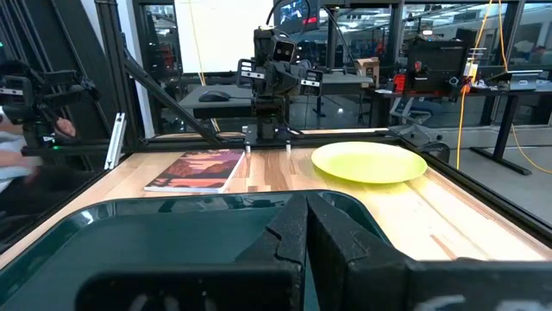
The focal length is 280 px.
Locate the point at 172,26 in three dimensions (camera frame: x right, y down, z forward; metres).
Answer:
(-1.320, -1.551, 3.343)

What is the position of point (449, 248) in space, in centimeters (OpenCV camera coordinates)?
(22.7, 12.6, 37.4)

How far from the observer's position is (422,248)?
375mm

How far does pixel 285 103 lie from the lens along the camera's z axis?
729 millimetres

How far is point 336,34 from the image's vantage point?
1580 mm

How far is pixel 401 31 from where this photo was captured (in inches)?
136.09

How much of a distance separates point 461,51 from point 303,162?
90.71 inches

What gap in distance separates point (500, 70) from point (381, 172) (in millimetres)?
3035

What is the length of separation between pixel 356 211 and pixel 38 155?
82.3 centimetres

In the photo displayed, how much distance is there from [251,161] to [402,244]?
15.57 inches

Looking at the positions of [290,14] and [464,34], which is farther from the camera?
[464,34]

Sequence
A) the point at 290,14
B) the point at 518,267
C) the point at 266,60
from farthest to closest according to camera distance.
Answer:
the point at 290,14 > the point at 266,60 > the point at 518,267

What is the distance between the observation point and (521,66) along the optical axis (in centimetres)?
410.9

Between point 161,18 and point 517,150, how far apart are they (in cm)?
457.1

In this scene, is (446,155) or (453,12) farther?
(453,12)

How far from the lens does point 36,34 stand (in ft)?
7.079

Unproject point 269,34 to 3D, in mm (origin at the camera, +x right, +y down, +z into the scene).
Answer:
(-26, -264, 608)

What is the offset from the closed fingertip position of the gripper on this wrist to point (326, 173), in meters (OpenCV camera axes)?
(0.087, 0.020, 0.502)

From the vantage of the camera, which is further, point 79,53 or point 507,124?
point 507,124

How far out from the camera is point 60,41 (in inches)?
93.56

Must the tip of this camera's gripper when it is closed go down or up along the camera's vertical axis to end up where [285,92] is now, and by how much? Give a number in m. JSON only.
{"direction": "up", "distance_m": 0.144}

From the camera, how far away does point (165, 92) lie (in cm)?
71.6

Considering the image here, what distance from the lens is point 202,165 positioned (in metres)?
0.645

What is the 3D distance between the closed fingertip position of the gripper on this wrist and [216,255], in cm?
29.4

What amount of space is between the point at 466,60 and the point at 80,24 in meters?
3.438

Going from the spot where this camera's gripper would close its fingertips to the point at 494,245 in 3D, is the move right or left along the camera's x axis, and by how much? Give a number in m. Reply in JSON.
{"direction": "right", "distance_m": 0.281}

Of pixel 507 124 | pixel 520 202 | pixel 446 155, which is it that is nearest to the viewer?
pixel 446 155
